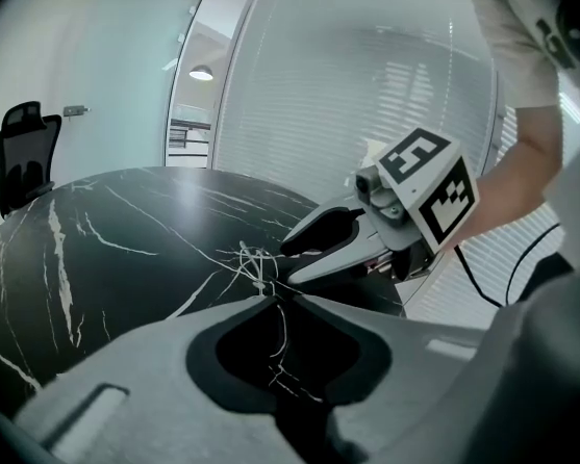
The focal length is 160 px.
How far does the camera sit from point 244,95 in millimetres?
566

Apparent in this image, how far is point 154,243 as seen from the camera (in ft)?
0.549

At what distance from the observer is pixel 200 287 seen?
0.144m

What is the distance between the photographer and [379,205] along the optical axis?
0.410 ft

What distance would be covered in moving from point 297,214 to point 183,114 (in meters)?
2.235

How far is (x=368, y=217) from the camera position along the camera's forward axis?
0.143 metres

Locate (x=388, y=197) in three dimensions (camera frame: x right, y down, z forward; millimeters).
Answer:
(87, -30, 124)

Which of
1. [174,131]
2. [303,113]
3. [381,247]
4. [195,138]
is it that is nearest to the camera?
[381,247]

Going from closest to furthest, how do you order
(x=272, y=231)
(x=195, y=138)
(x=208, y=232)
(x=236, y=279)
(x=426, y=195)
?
(x=426, y=195), (x=236, y=279), (x=208, y=232), (x=272, y=231), (x=195, y=138)

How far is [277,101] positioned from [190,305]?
0.710 meters

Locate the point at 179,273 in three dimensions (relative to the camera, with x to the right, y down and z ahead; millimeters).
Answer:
(-120, 47, 149)

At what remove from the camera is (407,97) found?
1.043ft

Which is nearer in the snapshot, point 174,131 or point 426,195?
point 426,195

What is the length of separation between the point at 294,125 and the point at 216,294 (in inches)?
23.77

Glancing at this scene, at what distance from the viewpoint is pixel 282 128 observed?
54.2 centimetres

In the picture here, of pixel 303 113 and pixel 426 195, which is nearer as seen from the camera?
pixel 426 195

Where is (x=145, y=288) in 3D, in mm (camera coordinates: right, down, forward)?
(-141, 58, 117)

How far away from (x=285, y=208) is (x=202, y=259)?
24.7 centimetres

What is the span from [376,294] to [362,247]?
0.436ft

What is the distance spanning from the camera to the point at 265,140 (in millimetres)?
594

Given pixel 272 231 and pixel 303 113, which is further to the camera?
pixel 303 113

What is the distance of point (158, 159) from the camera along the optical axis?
1164 mm

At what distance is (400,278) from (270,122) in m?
0.679
